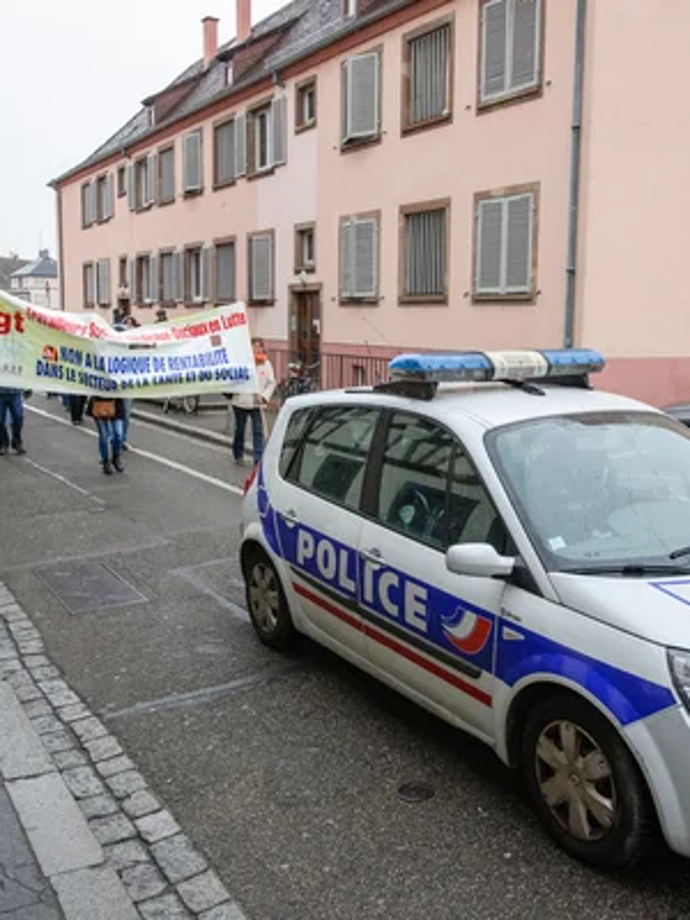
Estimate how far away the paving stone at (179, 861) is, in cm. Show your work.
Opposite edges: (167, 838), (190, 878)
Real size ≈ 18.0 cm
Size in the image = √((190 − 167)² + (878 − 838)²) = 46 px
Focal length ≈ 970 px
Distance = focal length × real size / size in the image = 970 × 18.0 / 46 = 379.6 cm
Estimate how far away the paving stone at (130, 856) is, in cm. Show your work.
Opposite edges: (103, 846), (152, 864)
Real size ≈ 20.8 cm
Size in the image = √((152 − 103)² + (864 − 846)²) = 52 px
Distance = focal length × real size / size in the image = 970 × 20.8 / 52 = 388.0 cm
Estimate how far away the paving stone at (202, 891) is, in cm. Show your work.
Opposite edges: (182, 901), (222, 883)
Real size ≈ 16.1 cm
Size in the image = √((222 − 182)² + (901 − 883)²) = 44 px
Distance = focal length × real size / size in the image = 970 × 16.1 / 44 = 354.9 cm
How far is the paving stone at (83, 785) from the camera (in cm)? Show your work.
Opposite edges: (62, 769), (104, 792)
Real size ≈ 22.1 cm
Size in the image = √((104 − 62)² + (792 − 769)²) = 48 px
Distance = focal length × real size / size in the image = 970 × 22.1 / 48 = 446.6 cm
